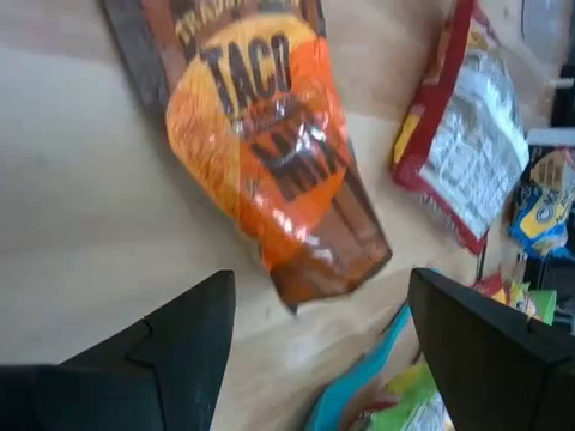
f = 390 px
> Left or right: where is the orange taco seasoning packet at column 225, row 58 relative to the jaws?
left
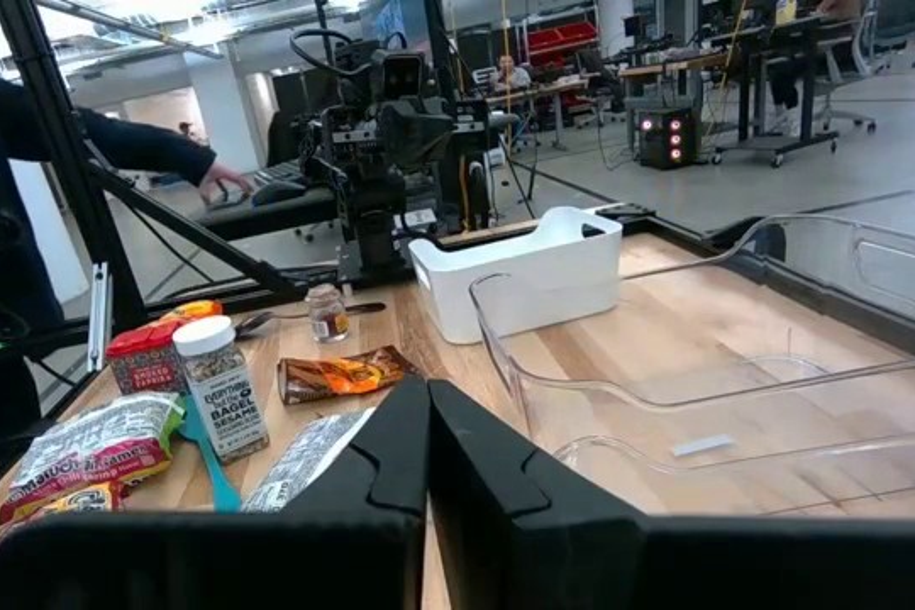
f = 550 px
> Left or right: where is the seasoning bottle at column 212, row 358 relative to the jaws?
left
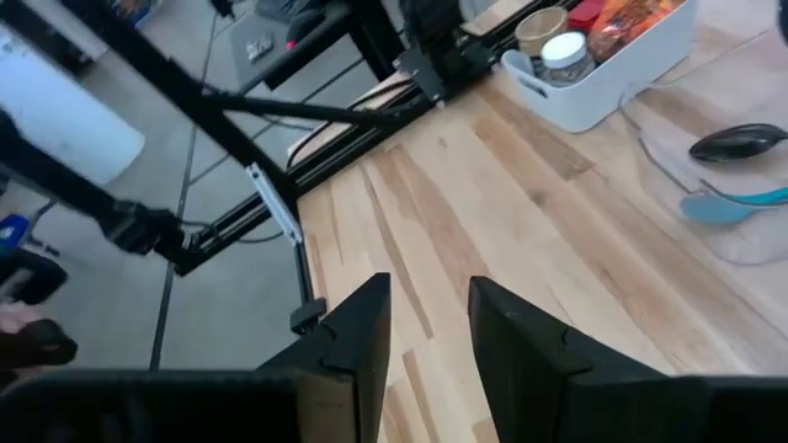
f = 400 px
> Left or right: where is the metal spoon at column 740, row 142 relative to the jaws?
right
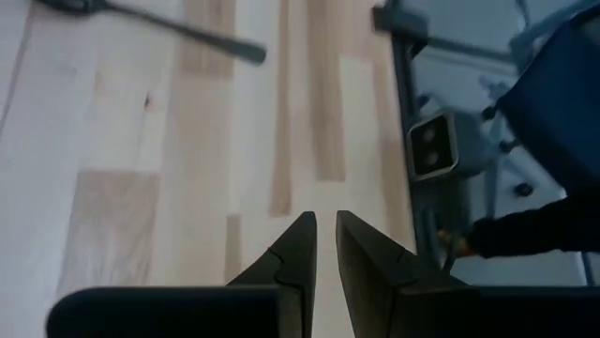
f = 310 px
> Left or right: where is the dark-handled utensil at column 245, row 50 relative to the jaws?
left
